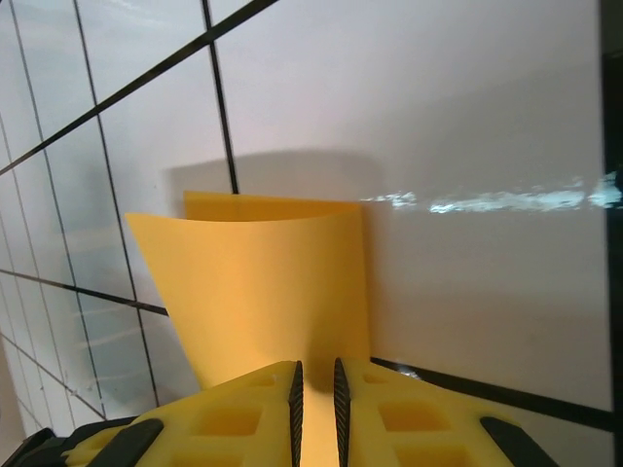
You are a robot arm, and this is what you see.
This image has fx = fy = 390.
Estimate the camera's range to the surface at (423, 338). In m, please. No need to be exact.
0.09

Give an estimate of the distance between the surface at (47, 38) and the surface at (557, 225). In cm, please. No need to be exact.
26

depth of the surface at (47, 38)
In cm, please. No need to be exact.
21

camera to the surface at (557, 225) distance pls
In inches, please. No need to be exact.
3

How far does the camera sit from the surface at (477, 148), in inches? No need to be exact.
3

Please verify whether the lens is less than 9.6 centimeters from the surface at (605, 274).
yes

